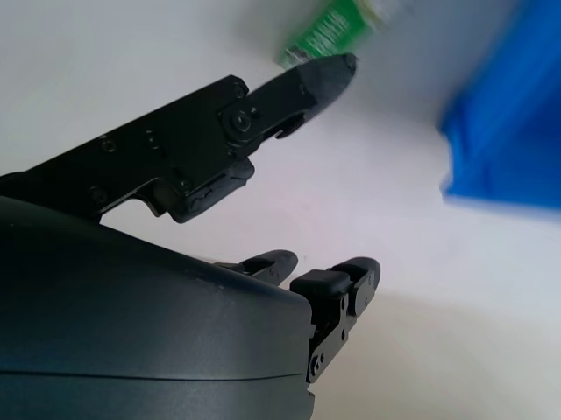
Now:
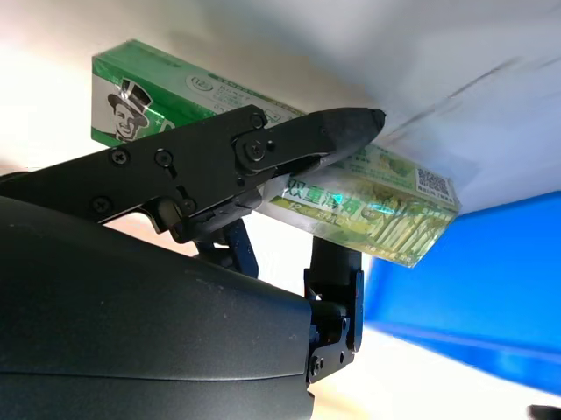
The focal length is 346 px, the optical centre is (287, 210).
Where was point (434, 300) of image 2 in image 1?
[497, 94]
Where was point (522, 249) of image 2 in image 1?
out of view
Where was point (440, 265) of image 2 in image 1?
[493, 77]
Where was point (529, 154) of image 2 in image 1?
out of view
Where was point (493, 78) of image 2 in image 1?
out of view
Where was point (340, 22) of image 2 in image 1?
out of view
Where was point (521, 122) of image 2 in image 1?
out of view
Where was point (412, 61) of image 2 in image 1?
out of view
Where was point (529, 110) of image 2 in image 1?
out of view
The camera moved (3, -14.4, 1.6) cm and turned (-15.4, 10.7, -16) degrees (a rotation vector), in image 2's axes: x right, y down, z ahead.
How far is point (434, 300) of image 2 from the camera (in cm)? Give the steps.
Match in image 1: (497, 94)
Lens distortion: small
With the camera's turn undone = (497, 94) rotated by (15.4, -10.7, 16) degrees = (470, 55)
Parallax in y = 55 - 300 = -245 px
Pixels from centre = 55 - 210 = -155 px
Depth = (focal length · move down - pixels from centre · move ahead) / parallax = (346 · (-14.4) - (-155) · 1.6) / (-245) = (-4982.4 - (-248)) / (-245) = -4734.4 / (-245) = 19.3 cm
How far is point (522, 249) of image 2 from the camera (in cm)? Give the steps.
Match in image 1: out of view, so can't triangulate
Depth ≈ 15.7 cm
